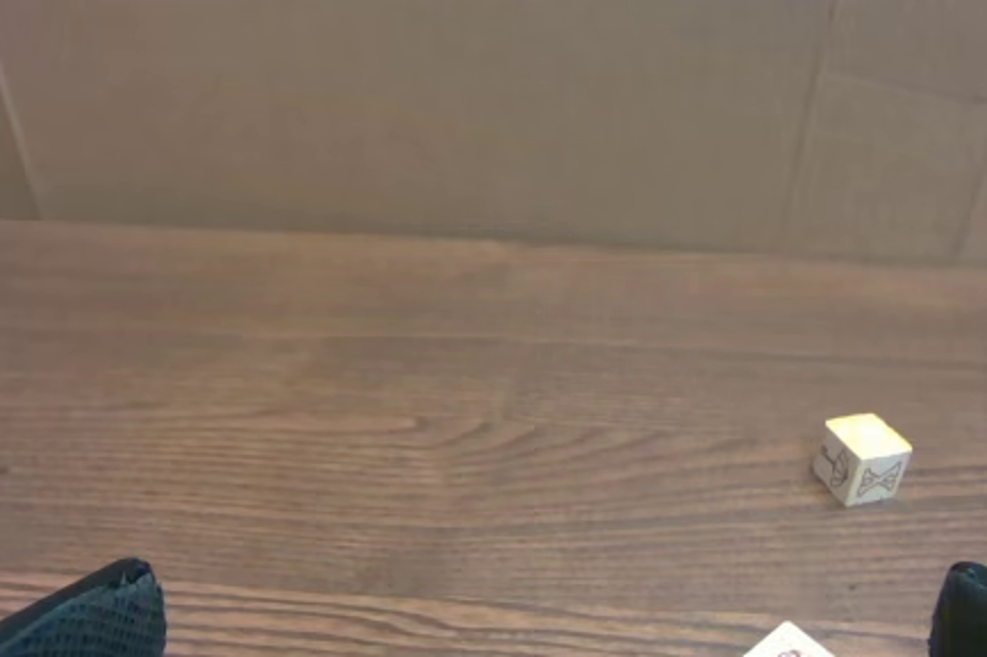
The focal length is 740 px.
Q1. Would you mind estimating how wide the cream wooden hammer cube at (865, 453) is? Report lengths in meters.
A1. 0.047 m.

